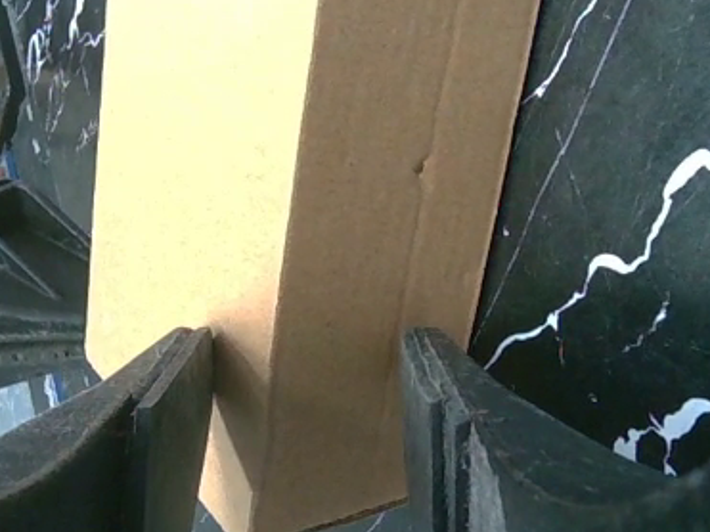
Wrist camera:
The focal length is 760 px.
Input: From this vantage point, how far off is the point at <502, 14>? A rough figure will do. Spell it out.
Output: thirteen centimetres
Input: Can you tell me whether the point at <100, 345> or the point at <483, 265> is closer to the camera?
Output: the point at <483, 265>
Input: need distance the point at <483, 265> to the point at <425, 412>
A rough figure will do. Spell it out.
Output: five centimetres
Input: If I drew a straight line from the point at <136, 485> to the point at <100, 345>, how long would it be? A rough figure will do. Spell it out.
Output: eleven centimetres
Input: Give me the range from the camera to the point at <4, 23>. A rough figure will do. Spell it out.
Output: forty-seven centimetres
